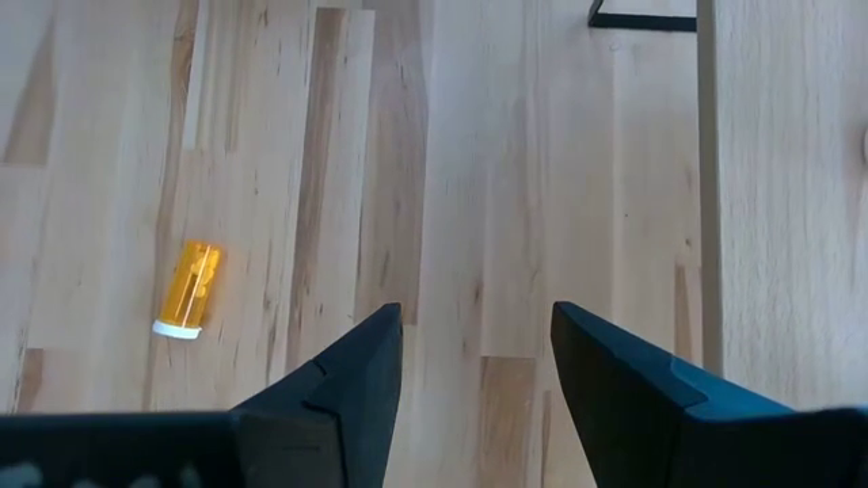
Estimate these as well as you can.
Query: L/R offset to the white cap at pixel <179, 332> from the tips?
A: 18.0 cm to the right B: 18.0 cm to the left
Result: B
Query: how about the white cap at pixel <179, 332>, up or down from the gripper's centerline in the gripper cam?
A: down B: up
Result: A
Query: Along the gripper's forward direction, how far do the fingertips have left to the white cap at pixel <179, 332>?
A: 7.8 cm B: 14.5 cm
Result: B
